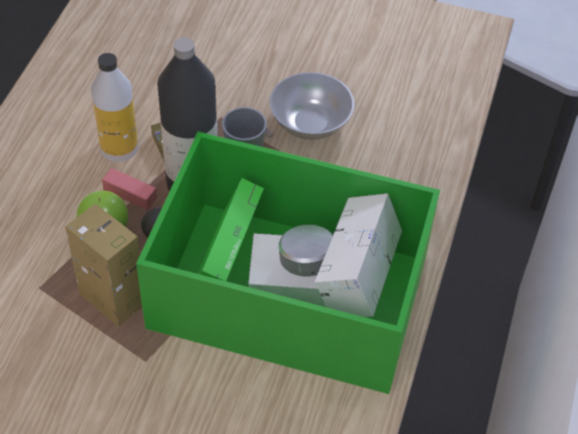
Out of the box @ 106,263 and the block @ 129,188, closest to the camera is the box.
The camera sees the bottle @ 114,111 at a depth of 180 cm.
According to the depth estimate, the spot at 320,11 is 214 cm from the camera.
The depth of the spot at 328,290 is 157 cm.
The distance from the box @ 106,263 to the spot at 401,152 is 60 cm.
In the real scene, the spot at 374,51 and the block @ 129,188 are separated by 56 cm, point to point.
